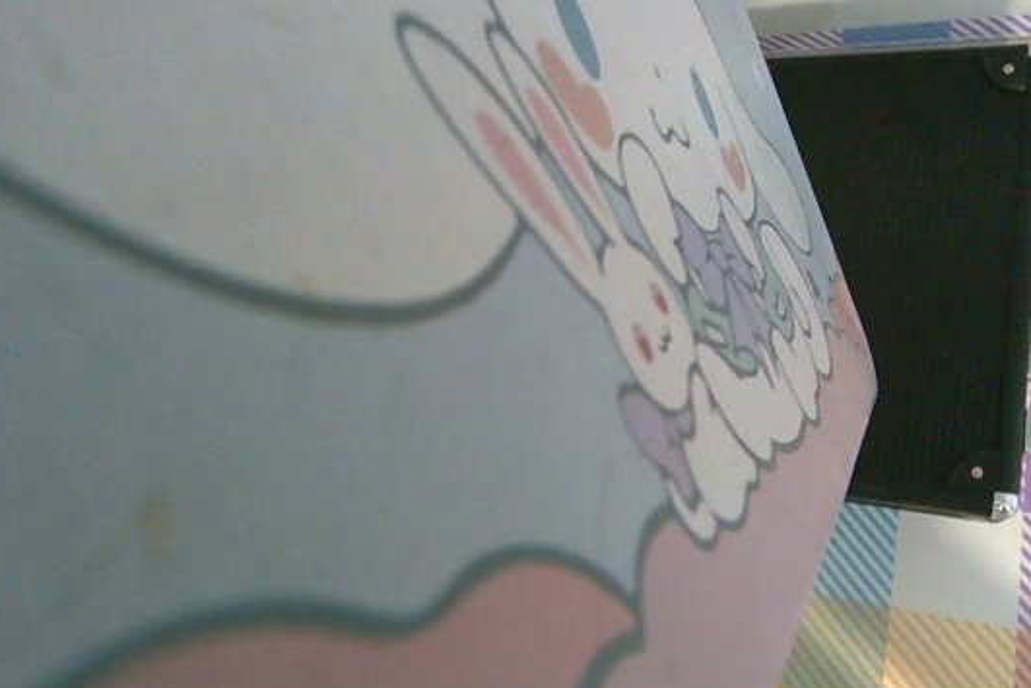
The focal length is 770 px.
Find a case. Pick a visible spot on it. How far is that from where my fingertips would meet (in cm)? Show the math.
Where the fingertips would meet: at (560, 679), depth ≈ 9.3 cm
Case: at (915, 273), depth ≈ 46.4 cm
Forward = object depth - fingertip depth = 46.4 - 9.3 = 37.1 cm
Right of the fingertips ≈ 22.0 cm
Down from the fingertips ≈ -10.7 cm
Straight-line distance = √(forward² + right² + down²) = √(37.1² + 22.0² + (-10.7)²) = 44.4 cm
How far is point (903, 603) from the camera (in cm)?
59.1
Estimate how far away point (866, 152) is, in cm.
49.0
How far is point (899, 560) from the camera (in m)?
0.600
